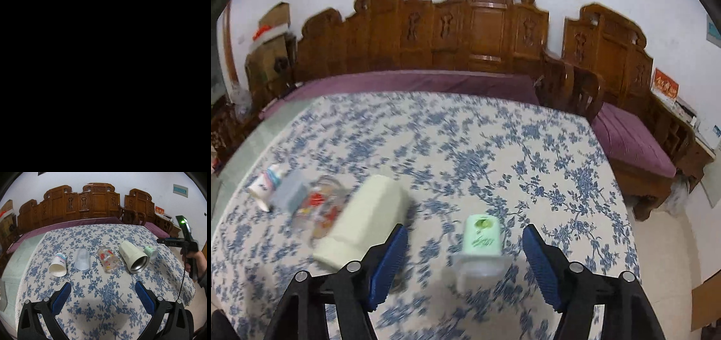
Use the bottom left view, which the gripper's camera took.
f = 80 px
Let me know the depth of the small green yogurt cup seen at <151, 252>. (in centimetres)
around 34.0 centimetres
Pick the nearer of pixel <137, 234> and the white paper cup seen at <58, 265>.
the white paper cup seen at <58, 265>
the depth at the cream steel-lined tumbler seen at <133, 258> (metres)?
around 0.263 metres
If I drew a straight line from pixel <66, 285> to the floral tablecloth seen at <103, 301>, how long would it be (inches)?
around 6.6 inches
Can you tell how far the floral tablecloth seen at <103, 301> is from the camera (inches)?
around 9.0 inches
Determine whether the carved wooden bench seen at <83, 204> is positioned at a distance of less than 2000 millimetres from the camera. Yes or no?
yes
